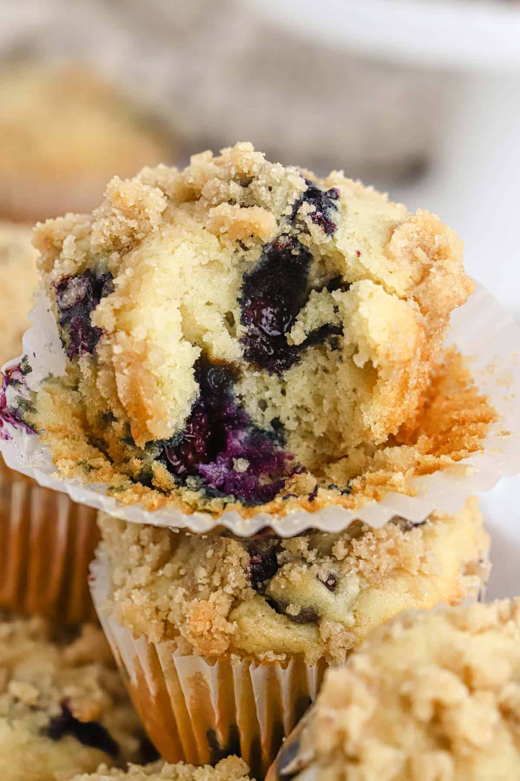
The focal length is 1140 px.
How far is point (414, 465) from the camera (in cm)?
19.0
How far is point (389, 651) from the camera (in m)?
0.152
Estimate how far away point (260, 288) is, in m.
0.189
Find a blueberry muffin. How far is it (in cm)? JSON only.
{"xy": [241, 333], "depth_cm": 18.8}
